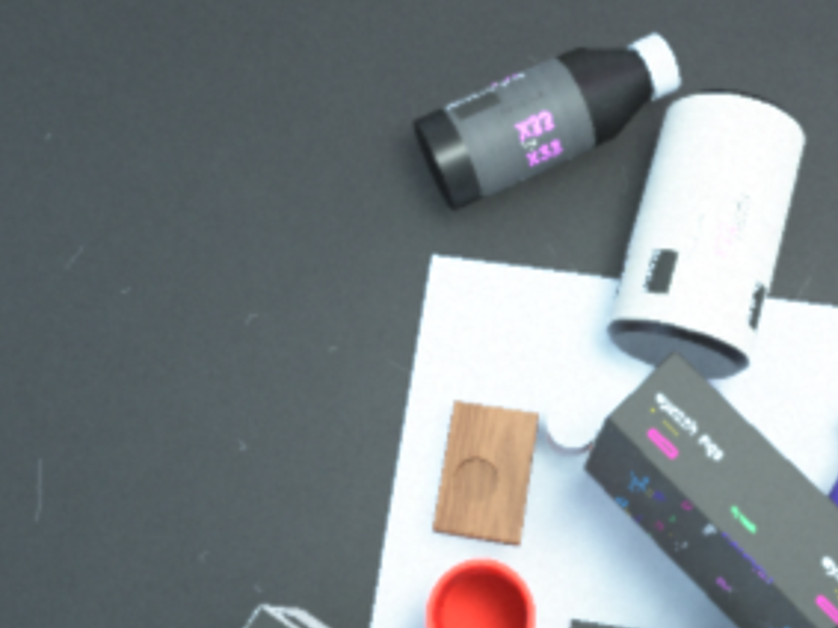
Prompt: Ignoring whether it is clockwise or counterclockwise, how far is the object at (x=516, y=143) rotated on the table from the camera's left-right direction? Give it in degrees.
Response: roughly 24 degrees

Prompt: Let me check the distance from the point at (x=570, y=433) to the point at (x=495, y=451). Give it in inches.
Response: roughly 1.4 inches

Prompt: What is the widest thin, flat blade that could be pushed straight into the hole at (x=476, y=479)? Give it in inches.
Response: roughly 0.8 inches

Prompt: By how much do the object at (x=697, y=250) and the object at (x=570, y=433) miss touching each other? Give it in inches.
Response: roughly 1.2 inches

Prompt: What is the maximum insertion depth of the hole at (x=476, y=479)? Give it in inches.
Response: roughly 0.2 inches

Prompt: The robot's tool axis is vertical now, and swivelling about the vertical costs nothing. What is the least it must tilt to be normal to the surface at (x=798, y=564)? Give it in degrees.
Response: roughly 0 degrees

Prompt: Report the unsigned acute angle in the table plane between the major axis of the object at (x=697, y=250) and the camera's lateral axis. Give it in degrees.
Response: roughly 72 degrees

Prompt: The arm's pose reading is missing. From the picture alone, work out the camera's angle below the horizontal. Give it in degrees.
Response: roughly 74 degrees

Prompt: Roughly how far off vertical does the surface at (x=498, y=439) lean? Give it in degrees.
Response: roughly 90 degrees

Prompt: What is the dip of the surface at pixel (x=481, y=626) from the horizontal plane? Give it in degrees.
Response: roughly 0 degrees

